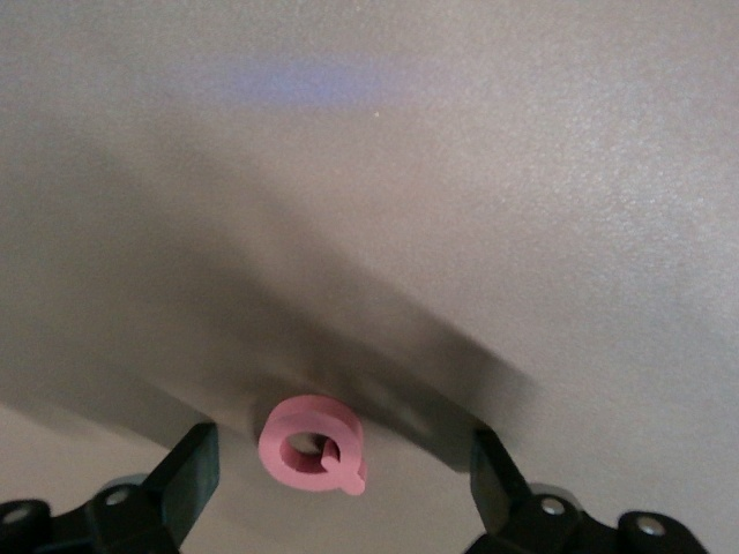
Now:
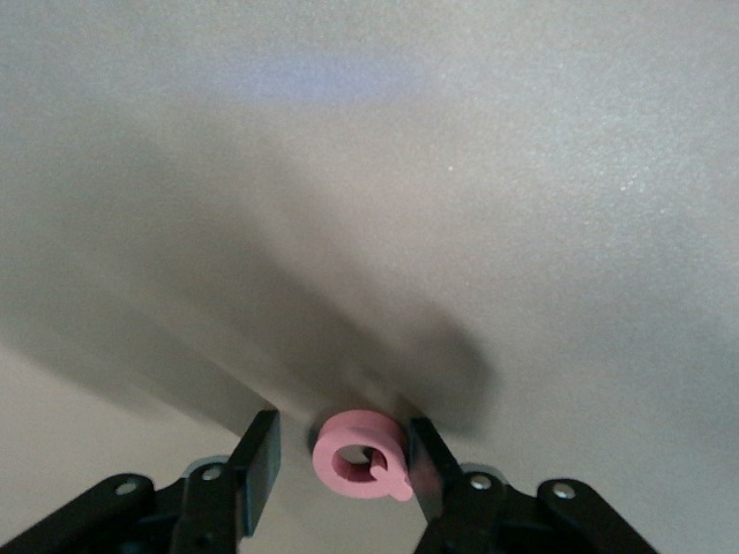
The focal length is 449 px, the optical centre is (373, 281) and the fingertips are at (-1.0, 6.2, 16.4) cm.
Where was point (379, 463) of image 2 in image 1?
[331, 453]
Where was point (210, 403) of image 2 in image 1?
[137, 418]
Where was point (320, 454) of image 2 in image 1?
[266, 441]
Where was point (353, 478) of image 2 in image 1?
[302, 469]
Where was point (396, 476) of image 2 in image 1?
[348, 467]
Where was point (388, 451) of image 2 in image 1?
[342, 441]
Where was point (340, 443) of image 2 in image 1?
[288, 430]
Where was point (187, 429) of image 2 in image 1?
[110, 443]
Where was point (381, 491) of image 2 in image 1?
[331, 483]
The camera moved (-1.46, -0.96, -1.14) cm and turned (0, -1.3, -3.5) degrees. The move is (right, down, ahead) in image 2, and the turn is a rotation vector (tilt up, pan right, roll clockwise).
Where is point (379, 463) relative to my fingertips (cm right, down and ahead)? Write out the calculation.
Match in image 1: (331, 453)
Lens distortion: small
Without the rotation = (331, 453) rotated by (0, 1.3, 3.5) degrees = (331, 450)
Disparity in x = 331 - 379 = -48 px
Pixels from centre = 331 - 373 = -42 px
Depth = (focal length * move right - pixels from centre * move ahead) / disparity = (449 * (-1.46) - (-42) * (-1.14)) / (-48) = (-655.54 - 47.88) / (-48) = -703.42 / (-48) = 14.7 cm
Right of the camera = (x - centre x) * depth / focal length = (379 - 373) * 14.7 / 449 = 0.2 cm
Down from the camera = (y - centre y) * depth / focal length = (463 - 281) * 14.7 / 449 = 6.0 cm
From the fingertips = (right, down, depth) - fingertips = (0.2, 6.0, 14.7) - (-1.0, 6.2, 16.4) = (1.2, -0.2, -1.7) cm
Between the fingers? yes
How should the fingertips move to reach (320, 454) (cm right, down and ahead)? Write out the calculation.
Match in image 1: (266, 441)
Lens distortion: small
Without the rotation = (266, 441) rotated by (0, 1.3, 3.5) degrees = (267, 434)
Disparity in x = 267 - 320 = -53 px
Pixels from centre = 267 - 373 = -106 px
Depth = (focal length * move right - pixels from centre * move ahead) / disparity = (449 * (-1.46) - (-106) * (-1.14)) / (-53) = (-655.54 - 120.84) / (-53) = -776.38 / (-53) = 14.6 cm
Right of the camera = (x - centre x) * depth / focal length = (320 - 373) * 14.6 / 449 = -1.7 cm
Down from the camera = (y - centre y) * depth / focal length = (454 - 281) * 14.6 / 449 = 5.6 cm
From the fingertips = (right, down, depth) - fingertips = (-1.7, 5.6, 14.6) - (-1.0, 6.2, 16.4) = (-0.7, -0.6, -1.8) cm
Between the fingers? yes
